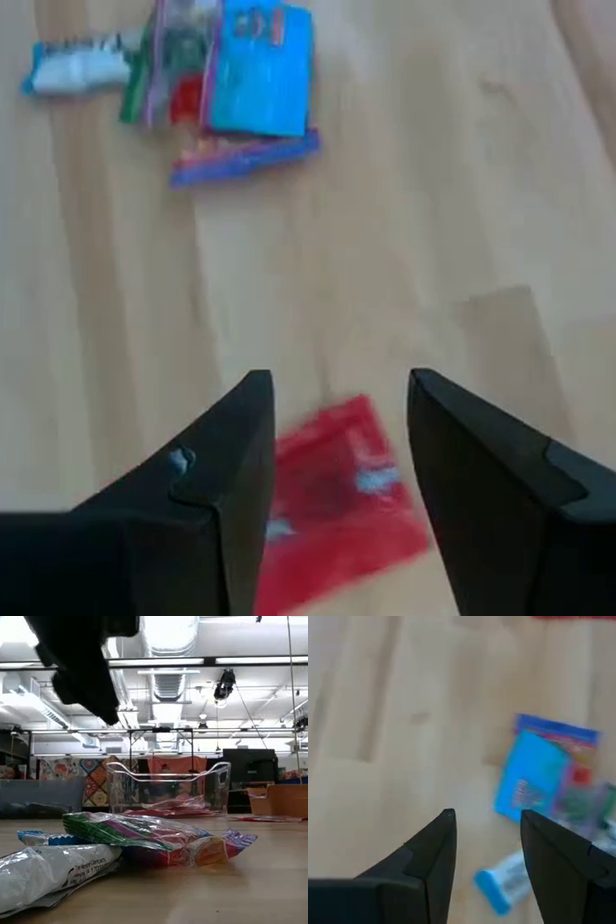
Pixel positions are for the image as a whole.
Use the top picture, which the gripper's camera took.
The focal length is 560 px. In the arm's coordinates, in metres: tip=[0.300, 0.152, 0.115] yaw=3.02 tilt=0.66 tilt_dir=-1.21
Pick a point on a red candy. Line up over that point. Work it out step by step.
Red candy: at (339, 496)
Spot straight below the gripper: (432, 415)
Gap right in the image ≈ -0.037 m
Gap up in the image ≈ -0.031 m
Image right, in the arm's axes = (cos(yaw), sin(yaw)) = (cos(3.02), sin(3.02)) = (-0.993, 0.121)
Image up, in the arm's axes = (-sin(yaw), cos(yaw)) = (-0.121, -0.993)
Move = gap right * image right + gap up * image up = -0.037 * (-0.993, 0.121) + (-0.031) * (-0.121, -0.993) = (0.040, 0.026) m
Goal = tip + move = (0.300, 0.152) + (0.040, 0.026) = (0.340, 0.178) m
Length of the move = sqrt(0.040^2 + 0.026^2) = 0.048 m
Lined up already (within 0.02 m)? 0.048 >= 0.02, so no
